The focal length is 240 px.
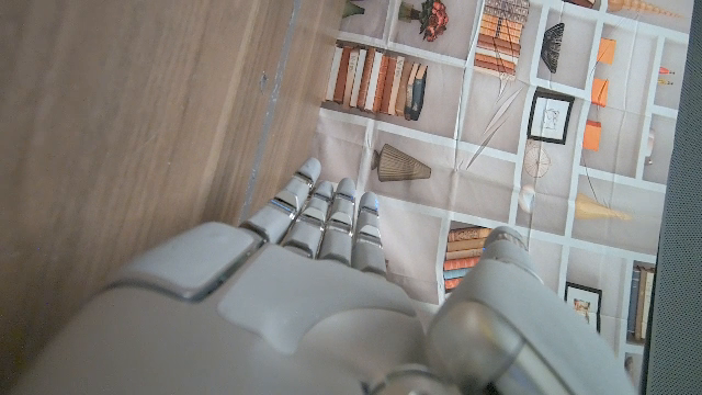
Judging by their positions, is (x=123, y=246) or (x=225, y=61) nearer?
(x=123, y=246)

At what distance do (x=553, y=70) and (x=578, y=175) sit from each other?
0.763 feet

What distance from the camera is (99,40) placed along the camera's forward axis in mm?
89

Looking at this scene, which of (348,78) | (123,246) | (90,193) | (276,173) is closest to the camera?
(90,193)

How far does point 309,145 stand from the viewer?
0.507 meters

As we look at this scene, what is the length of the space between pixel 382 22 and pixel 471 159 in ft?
1.146

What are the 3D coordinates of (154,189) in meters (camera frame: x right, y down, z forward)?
(-0.107, -0.008, 0.130)

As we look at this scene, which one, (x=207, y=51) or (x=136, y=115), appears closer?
(x=136, y=115)

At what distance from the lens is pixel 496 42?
22.15 inches

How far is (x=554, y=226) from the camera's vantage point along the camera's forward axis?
56.1cm

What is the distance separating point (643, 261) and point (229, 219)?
0.872 metres

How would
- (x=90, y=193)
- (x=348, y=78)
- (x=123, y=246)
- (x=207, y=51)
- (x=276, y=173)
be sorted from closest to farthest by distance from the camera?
1. (x=90, y=193)
2. (x=123, y=246)
3. (x=207, y=51)
4. (x=276, y=173)
5. (x=348, y=78)

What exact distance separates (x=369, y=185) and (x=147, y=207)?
1.408 feet

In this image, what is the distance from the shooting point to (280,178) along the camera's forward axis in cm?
34.8

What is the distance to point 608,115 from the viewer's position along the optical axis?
576mm

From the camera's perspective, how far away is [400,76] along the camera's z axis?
546 millimetres

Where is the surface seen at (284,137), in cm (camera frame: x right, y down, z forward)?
(-9.6, -8.6, 33.2)

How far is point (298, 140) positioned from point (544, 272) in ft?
1.963

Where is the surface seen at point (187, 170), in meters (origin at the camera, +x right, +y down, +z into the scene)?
(-0.105, -0.020, 0.152)

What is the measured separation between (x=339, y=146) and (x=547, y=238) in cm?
51.3

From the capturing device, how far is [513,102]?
56.1 centimetres

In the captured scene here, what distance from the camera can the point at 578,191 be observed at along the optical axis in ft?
1.860
